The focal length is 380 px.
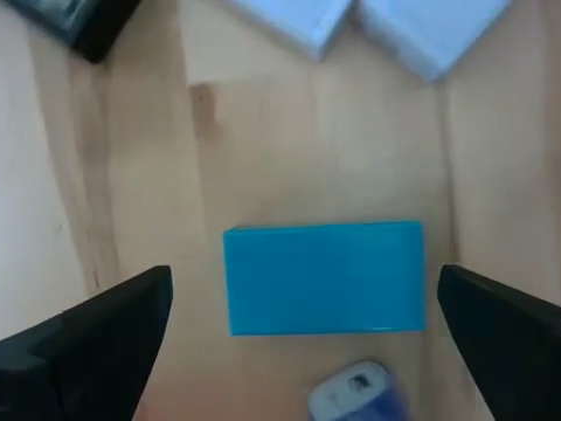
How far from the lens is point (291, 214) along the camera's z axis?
13.5 centimetres

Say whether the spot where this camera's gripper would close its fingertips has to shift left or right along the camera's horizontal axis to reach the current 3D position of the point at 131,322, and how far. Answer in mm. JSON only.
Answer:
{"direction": "left", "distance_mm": 40}

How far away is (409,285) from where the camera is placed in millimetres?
119

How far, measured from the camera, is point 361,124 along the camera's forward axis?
0.433ft

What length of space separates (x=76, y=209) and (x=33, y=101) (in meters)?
0.04

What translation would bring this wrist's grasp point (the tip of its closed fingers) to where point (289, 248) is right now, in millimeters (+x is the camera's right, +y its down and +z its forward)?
(-5, -8, 9)

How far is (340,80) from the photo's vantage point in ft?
0.43

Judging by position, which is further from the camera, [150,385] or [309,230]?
[150,385]

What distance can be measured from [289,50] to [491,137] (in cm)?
7.6

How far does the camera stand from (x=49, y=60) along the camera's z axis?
0.14 meters

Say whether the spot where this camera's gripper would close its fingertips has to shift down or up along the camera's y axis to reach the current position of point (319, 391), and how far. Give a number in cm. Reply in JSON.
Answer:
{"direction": "down", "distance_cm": 4.4}

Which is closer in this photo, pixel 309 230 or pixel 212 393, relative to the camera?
pixel 309 230

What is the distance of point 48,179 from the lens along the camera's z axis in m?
0.14

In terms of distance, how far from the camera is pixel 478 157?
13.1cm

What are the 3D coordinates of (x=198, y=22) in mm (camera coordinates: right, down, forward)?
(-29, -66, 133)

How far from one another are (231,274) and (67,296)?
2.71 inches

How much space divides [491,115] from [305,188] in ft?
0.22

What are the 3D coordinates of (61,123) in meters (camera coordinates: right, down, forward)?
(-0.081, -0.032, 0.137)

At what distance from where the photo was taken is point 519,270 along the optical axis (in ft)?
0.43

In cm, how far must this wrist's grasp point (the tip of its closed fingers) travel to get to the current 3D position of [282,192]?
3.7

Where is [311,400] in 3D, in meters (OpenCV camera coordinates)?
(0.011, 0.068, 0.134)

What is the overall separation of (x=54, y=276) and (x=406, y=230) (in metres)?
0.13

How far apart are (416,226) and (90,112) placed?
120 millimetres

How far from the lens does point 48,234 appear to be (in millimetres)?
139
